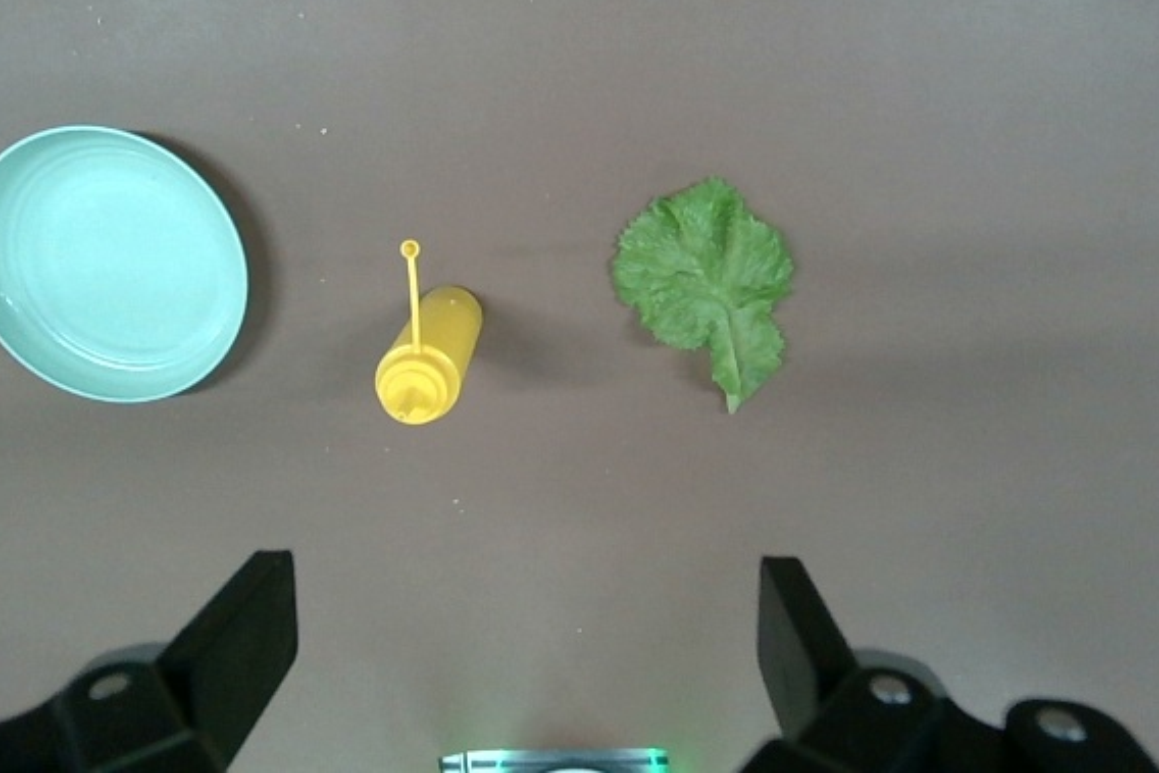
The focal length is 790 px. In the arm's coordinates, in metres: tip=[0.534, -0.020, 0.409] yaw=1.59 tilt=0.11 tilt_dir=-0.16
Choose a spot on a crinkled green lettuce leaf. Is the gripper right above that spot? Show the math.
Crinkled green lettuce leaf: pixel (704, 282)
Spot straight below the gripper: (576, 244)
Offset right in the picture ≈ 0.091 m
Offset up in the picture ≈ -0.026 m
Picture right, in the arm's axes = (cos(yaw), sin(yaw)) = (cos(1.59), sin(1.59)) = (-0.019, 1.000)
Picture up, in the arm's axes = (-sin(yaw), cos(yaw)) = (-1.000, -0.019)
Move = offset right × picture right + offset up × picture up = 0.091 × (-0.019, 1.000) + (-0.026) × (-1.000, -0.019) = (0.024, 0.091) m
Goal = tip + move = (0.534, -0.020) + (0.024, 0.091) = (0.558, 0.071) m
Length of the move = √(0.024² + 0.091²) = 0.094 m
Lined up (within 0.02 m)? 0.094 ≥ 0.02, so no
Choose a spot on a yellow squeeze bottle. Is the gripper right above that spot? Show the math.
Yellow squeeze bottle: pixel (429, 355)
Spot straight below the gripper: (576, 244)
Offset right in the picture ≈ -0.080 m
Offset up in the picture ≈ -0.039 m
Picture right, in the arm's axes = (cos(yaw), sin(yaw)) = (cos(1.59), sin(1.59)) = (-0.019, 1.000)
Picture up, in the arm's axes = (-sin(yaw), cos(yaw)) = (-1.000, -0.019)
Move = offset right × picture right + offset up × picture up = -0.080 × (-0.019, 1.000) + (-0.039) × (-1.000, -0.019) = (0.041, -0.079) m
Goal = tip + move = (0.534, -0.020) + (0.041, -0.079) = (0.575, -0.099) m
Length of the move = √(0.041² + (-0.079)²) = 0.089 m
Lined up (within 0.02 m)? 0.089 ≥ 0.02, so no
